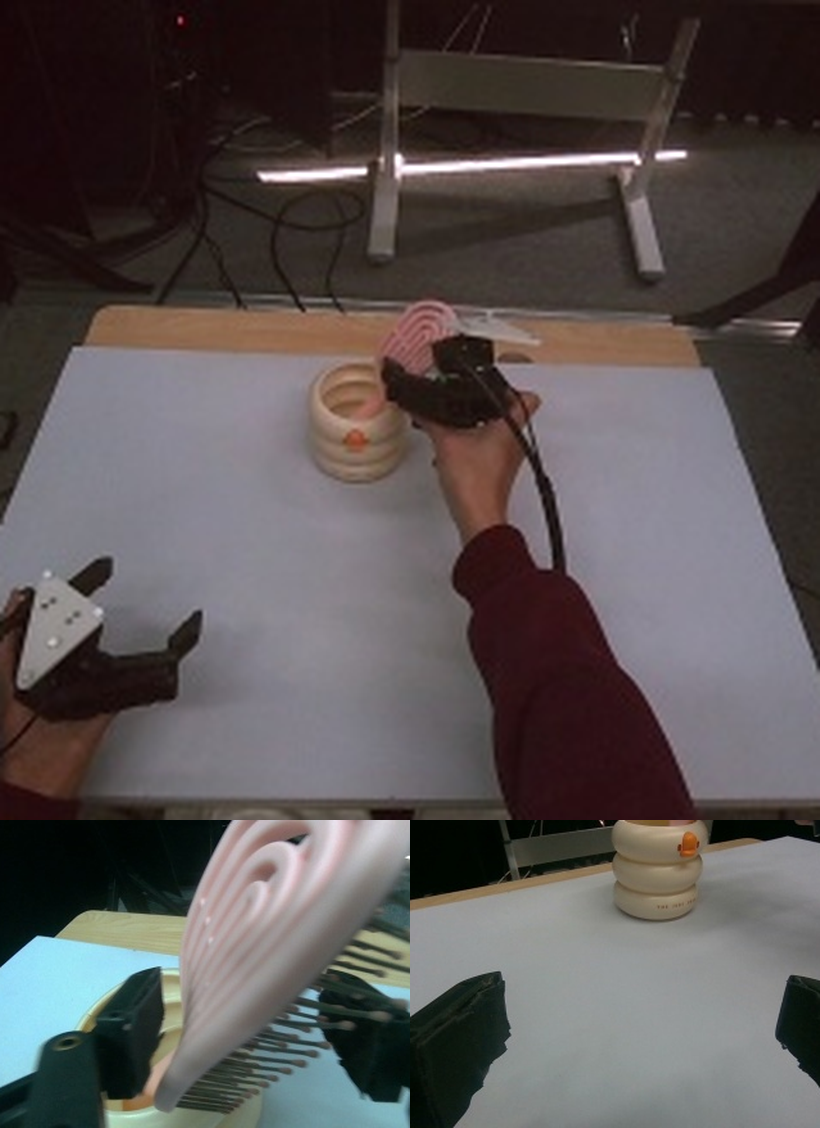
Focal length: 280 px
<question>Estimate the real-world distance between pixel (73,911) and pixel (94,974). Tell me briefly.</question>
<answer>~101.5 cm</answer>
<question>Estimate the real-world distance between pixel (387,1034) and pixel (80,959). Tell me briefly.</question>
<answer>~37.3 cm</answer>
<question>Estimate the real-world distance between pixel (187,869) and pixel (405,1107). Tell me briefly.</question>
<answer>~139.5 cm</answer>
